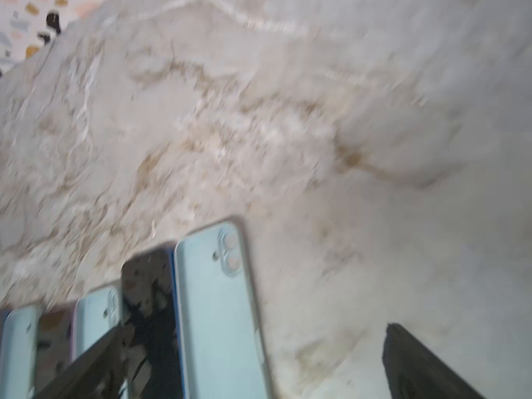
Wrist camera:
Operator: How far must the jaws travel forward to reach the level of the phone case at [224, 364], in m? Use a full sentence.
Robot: The forward distance from the fingertips along the gripper's pointing direction to the phone case at [224, 364] is 0.073 m.
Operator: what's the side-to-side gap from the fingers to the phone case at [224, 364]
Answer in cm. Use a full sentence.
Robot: The side-to-side move that centers the gripper on the phone case at [224, 364] is 2.5 cm to the left.
